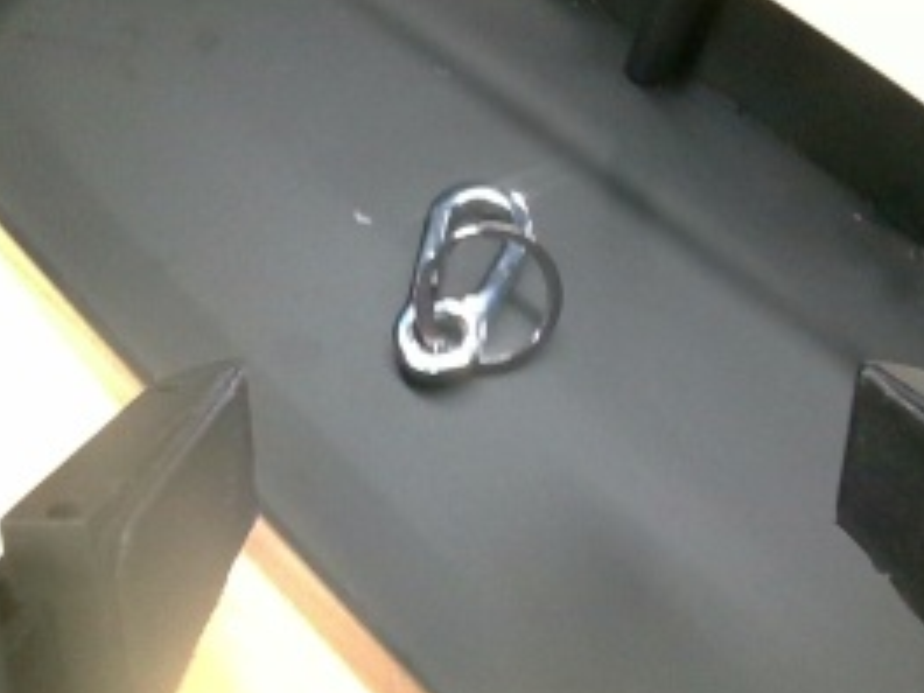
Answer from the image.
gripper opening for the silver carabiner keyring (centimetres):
3.2
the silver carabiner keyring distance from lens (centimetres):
15.9
